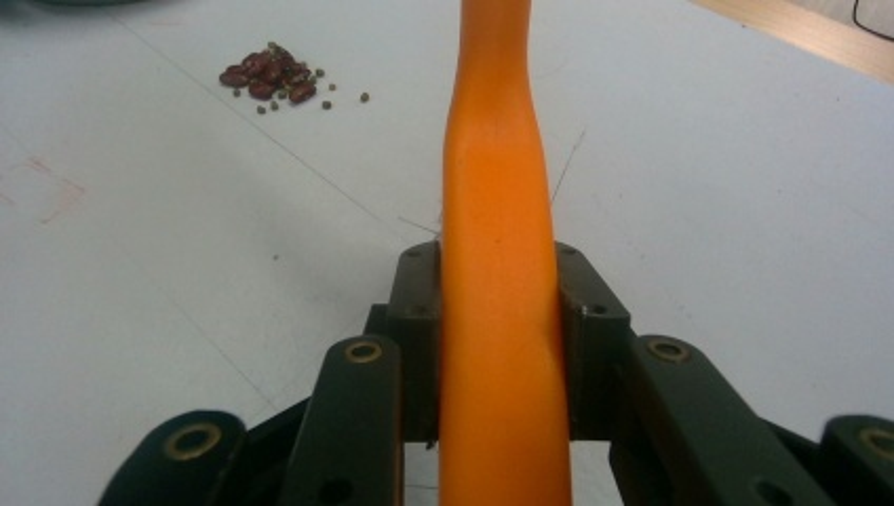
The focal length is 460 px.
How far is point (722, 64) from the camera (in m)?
0.31
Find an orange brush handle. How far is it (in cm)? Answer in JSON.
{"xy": [504, 412], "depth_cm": 7.7}
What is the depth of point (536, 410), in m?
0.08
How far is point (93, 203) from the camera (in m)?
0.23
